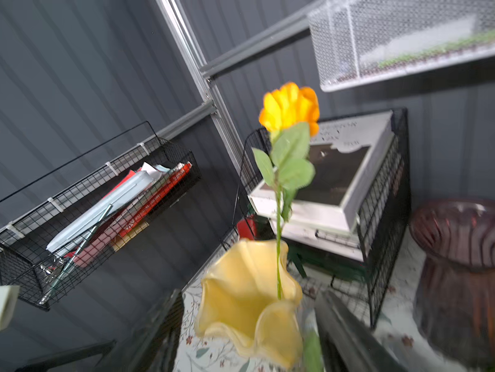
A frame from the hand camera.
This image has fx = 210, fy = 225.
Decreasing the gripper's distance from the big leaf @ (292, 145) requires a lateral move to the right.
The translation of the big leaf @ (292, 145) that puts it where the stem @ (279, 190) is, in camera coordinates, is 14 millimetres left, 48 millimetres down and 3 millimetres forward.
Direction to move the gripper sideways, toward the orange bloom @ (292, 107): right.
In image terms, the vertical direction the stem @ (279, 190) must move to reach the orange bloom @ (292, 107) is up.
